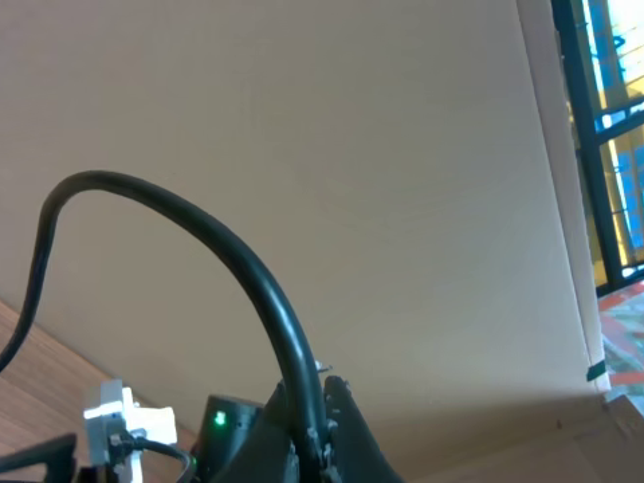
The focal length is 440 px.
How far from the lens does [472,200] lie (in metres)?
0.600

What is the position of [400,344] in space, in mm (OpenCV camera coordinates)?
(134, 175, 745)

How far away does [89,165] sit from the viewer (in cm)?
50.4

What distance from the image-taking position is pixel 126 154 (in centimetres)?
50.2

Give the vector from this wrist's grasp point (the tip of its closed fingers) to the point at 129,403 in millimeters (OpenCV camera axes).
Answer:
(-123, 72, 185)

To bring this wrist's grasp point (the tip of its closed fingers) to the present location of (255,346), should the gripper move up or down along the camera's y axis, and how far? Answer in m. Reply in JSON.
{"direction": "down", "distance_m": 0.138}

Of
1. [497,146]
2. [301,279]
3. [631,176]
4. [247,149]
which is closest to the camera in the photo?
[247,149]

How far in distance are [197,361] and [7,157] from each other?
15.83 inches

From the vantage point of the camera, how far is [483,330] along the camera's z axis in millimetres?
751

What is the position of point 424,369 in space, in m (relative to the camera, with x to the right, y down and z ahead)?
(0.186, 0.232, 0.790)

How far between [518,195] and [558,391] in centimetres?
50.5

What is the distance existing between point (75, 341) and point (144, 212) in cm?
27.1

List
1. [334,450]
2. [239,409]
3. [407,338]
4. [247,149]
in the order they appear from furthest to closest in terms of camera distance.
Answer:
[407,338] → [247,149] → [239,409] → [334,450]

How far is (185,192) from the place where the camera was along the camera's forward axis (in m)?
0.539

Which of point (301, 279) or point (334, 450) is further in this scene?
point (301, 279)

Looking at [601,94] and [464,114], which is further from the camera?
[601,94]

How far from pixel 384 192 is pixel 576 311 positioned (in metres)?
0.445

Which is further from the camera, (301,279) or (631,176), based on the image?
(631,176)

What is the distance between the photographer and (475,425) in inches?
35.97

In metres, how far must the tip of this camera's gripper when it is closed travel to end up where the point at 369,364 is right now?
0.700

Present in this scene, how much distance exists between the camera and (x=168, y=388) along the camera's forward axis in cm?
74.7

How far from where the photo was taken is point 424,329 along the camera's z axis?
73.0cm

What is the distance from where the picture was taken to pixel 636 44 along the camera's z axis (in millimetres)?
2118

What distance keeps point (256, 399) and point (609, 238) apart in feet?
8.679

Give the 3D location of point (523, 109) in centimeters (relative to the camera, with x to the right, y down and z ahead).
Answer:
(24.9, -16.3, 53.7)

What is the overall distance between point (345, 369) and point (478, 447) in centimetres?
43.2

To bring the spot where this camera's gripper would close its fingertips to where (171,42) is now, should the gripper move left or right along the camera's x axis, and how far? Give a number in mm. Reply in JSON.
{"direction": "left", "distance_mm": 153}
